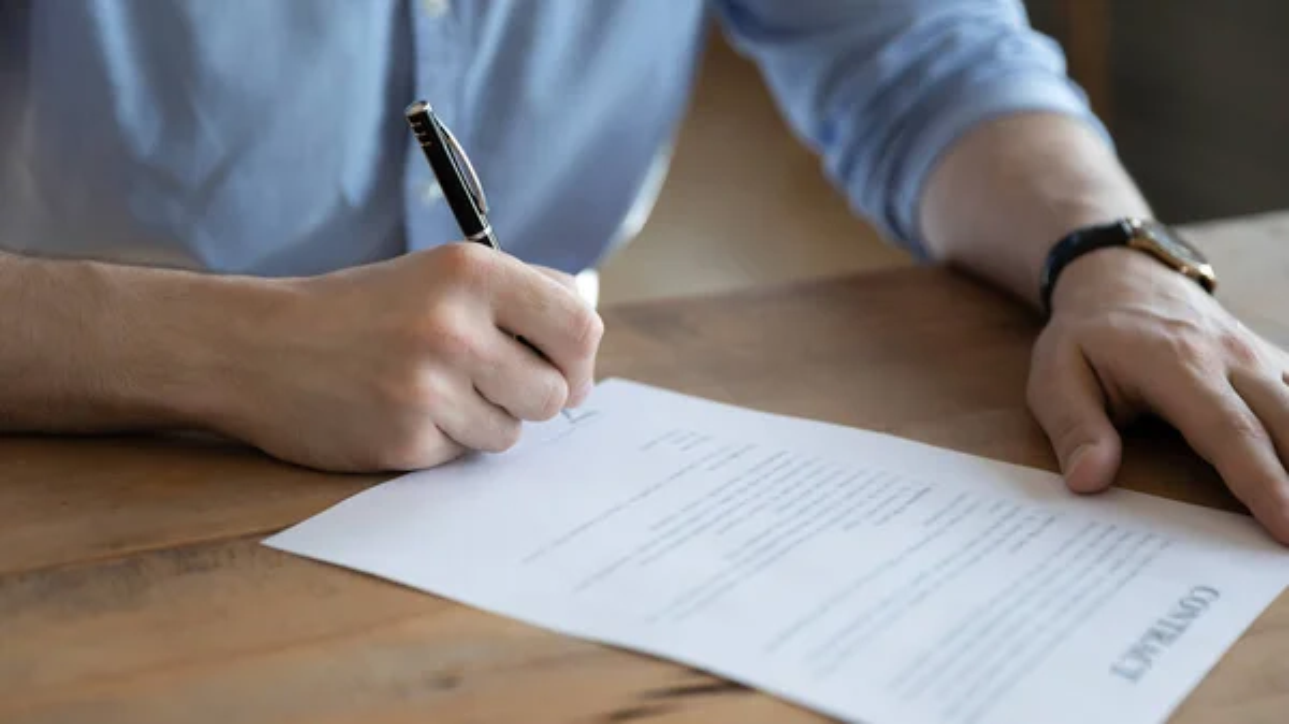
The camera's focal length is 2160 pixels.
Work out whether the point at column 942, row 493 or the wristwatch @ column 1131, row 239 is the more distant one.
wristwatch @ column 1131, row 239
Need depth of the pen clip @ column 467, row 166 from the camera. Use centimeters. Leave out the unit.
76.0
How far from the camera would you say the pen @ column 456, row 181 is? Use centimeters. Leave out the unit.
74.9
depth check: the point at column 1180, row 424 beyond the point at column 551, row 613? Yes or no?
Yes
